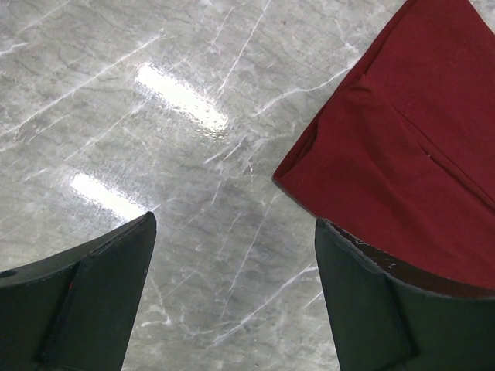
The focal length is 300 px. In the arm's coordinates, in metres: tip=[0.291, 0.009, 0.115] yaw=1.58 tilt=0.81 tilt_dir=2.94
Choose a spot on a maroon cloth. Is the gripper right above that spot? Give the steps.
Maroon cloth: pixel (392, 162)
Going straight down, the gripper lands at: (213, 197)
Offset right in the picture ≈ 0.161 m
Offset up in the picture ≈ 0.030 m
Picture right, in the arm's axes = (cos(yaw), sin(yaw)) = (cos(1.58), sin(1.58)) = (-0.009, 1.000)
Picture up, in the arm's axes = (-sin(yaw), cos(yaw)) = (-1.000, -0.009)
Move = offset right × picture right + offset up × picture up = 0.161 × (-0.009, 1.000) + 0.030 × (-1.000, -0.009) = (-0.031, 0.161) m
Goal = tip + move = (0.291, 0.009) + (-0.031, 0.161) = (0.260, 0.170) m
Distance to move = √((-0.031)² + 0.161²) = 0.164 m
Lined up (within 0.02 m)? 0.164 ≥ 0.02, so no
